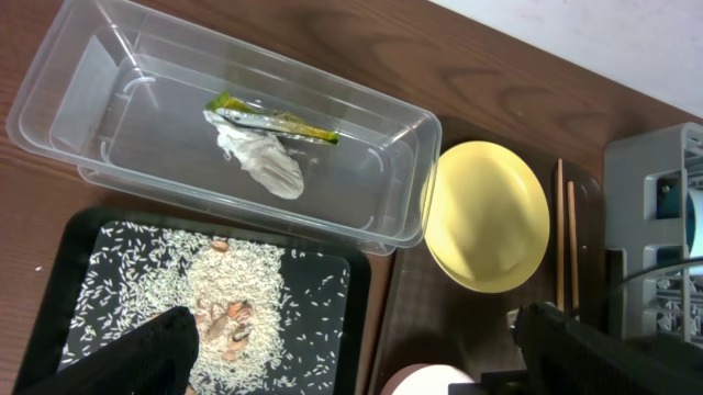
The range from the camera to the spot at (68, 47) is 11 inches.
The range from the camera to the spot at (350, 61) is 17 inches.
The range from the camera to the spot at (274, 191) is 14 inches.
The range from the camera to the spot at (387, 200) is 16 inches.
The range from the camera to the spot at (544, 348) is 3 inches.
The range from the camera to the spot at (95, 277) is 13 inches.
